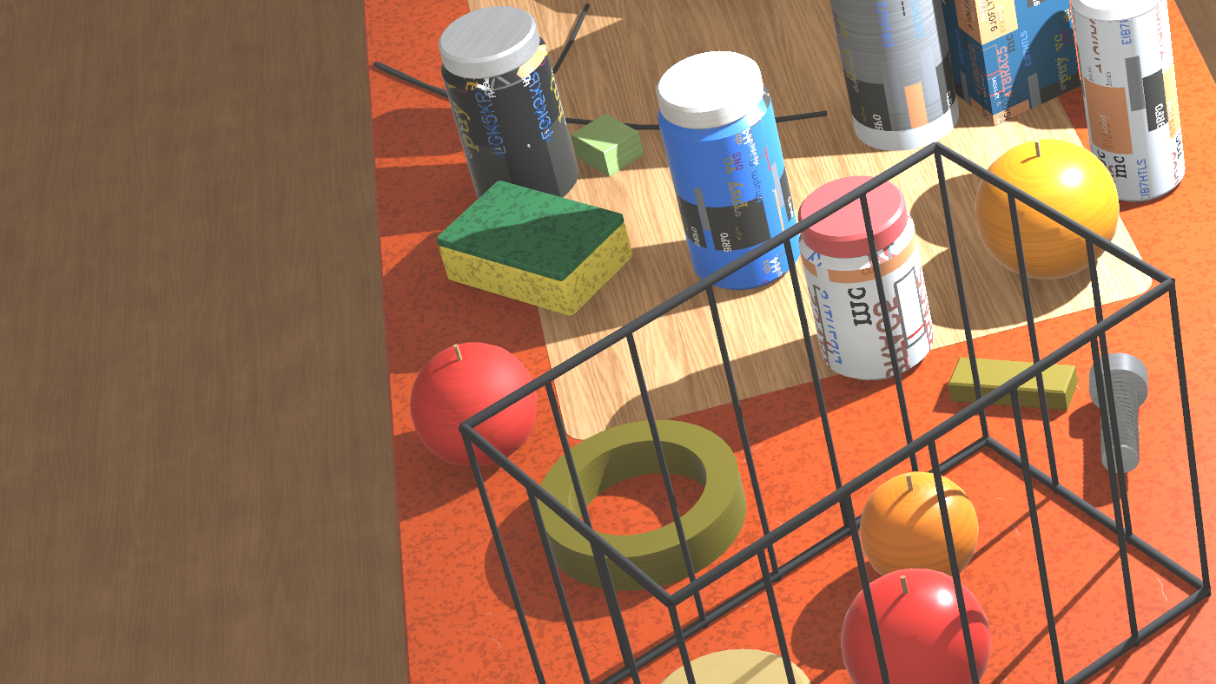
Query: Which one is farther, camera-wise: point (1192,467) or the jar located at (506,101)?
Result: Of point (1192,467) and the jar located at (506,101), the one sitting further away is the jar located at (506,101).
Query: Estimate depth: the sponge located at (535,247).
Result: The image puts the sponge located at (535,247) at a depth of 1.78 metres.
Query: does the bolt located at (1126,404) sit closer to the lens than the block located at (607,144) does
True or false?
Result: True
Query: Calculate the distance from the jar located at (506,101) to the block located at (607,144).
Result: The jar located at (506,101) and the block located at (607,144) sit about 0.09 metres from each other.
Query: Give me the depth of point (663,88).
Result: Relative to the camera, point (663,88) sits at a depth of 1.71 metres.
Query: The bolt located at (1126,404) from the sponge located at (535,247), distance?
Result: The estimated distance from the sponge located at (535,247) to the bolt located at (1126,404) is 0.39 metres.
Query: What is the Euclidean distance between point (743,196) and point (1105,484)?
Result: A straight line from point (743,196) to point (1105,484) would be 0.28 metres long.
